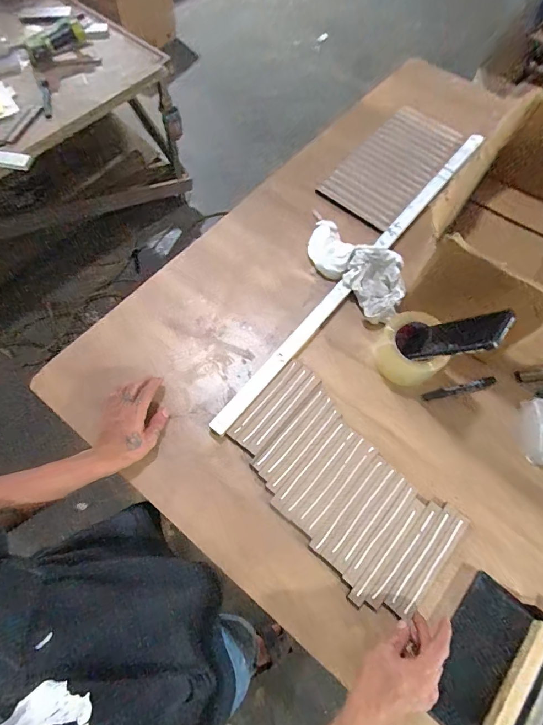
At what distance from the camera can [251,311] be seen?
0.703 metres

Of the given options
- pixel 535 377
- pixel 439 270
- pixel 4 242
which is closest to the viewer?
pixel 439 270

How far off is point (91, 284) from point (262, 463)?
158.1 centimetres

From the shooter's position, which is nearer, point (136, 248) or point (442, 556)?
point (442, 556)

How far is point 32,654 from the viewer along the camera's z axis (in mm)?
202

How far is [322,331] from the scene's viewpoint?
2.249 feet

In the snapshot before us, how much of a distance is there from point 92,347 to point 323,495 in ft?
1.475

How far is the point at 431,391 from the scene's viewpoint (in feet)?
2.138

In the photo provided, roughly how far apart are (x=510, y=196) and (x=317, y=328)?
51.7 centimetres

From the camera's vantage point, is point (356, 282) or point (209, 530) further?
point (356, 282)

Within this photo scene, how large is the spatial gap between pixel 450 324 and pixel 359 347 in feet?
0.487

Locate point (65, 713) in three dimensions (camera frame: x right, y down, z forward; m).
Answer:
(-0.117, 0.199, 0.188)

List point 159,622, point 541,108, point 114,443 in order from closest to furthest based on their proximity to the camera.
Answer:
point 159,622 < point 114,443 < point 541,108

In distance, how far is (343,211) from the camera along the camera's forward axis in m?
0.875

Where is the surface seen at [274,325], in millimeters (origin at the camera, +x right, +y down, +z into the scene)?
(5, -64, 695)

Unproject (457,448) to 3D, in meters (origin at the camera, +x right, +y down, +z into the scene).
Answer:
(0.304, 0.144, 0.616)

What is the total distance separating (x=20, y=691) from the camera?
0.180m

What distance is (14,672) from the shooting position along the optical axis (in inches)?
7.26

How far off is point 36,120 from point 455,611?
168.3 centimetres

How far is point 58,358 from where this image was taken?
0.612 metres

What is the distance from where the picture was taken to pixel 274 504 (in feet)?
1.761

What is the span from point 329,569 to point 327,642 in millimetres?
89

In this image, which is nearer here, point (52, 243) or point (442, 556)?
point (442, 556)
